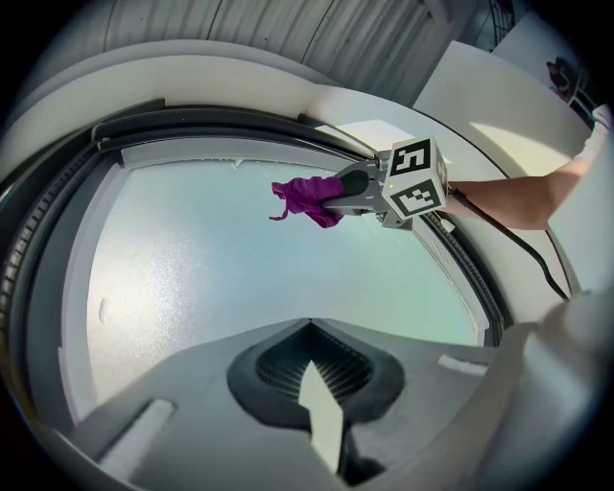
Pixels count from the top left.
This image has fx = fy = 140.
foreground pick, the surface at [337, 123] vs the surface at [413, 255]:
The surface at [413, 255]
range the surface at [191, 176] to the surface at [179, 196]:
6.4 centimetres
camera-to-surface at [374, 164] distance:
21.0 centimetres
